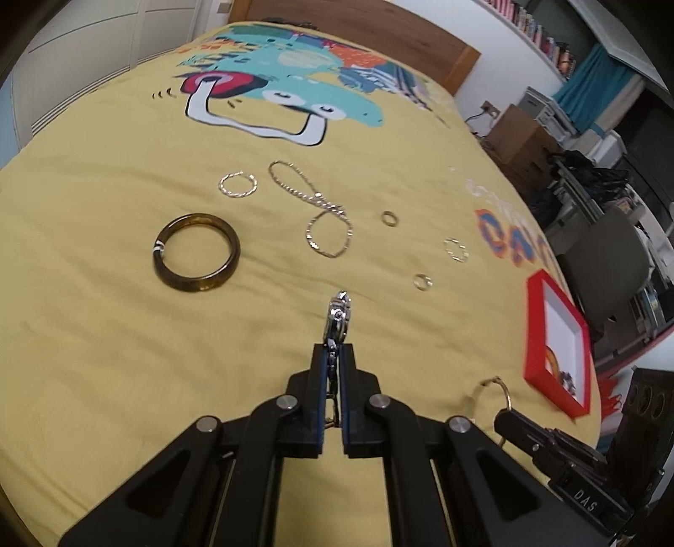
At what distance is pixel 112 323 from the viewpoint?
5.46 inches

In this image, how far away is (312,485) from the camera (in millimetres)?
137

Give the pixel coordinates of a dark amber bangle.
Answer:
(196,258)

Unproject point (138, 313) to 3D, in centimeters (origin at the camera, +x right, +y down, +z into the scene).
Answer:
(-14.4, 2.2, 15.1)

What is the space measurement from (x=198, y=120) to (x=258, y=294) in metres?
0.296

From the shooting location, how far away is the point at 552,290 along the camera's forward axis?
0.348 meters

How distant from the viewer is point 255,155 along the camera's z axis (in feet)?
0.895

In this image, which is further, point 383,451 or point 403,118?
point 403,118

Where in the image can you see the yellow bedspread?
(104,329)

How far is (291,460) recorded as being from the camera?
0.469ft

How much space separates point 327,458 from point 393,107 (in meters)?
0.790

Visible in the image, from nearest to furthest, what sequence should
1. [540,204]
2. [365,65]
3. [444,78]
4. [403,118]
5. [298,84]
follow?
[298,84], [403,118], [365,65], [444,78], [540,204]

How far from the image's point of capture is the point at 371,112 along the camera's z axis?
49.7 centimetres

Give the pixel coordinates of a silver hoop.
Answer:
(239, 185)

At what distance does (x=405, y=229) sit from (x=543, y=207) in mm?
1715

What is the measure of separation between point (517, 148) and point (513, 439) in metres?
1.856

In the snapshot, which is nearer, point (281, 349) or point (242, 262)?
point (281, 349)

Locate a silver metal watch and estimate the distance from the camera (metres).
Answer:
(337,315), 0.118 metres

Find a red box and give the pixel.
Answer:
[555,336]

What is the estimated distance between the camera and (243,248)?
208 millimetres

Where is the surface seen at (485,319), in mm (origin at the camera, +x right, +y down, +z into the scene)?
(180, 42, 268)

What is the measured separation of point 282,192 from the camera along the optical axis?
25.4cm

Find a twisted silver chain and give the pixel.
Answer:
(330, 208)
